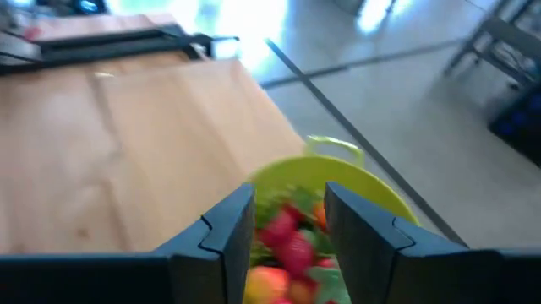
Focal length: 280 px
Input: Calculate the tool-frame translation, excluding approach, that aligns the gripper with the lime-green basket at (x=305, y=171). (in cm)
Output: 2.1 to the right / 4.5 down
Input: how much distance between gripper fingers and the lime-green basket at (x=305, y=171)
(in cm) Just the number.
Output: 13.0
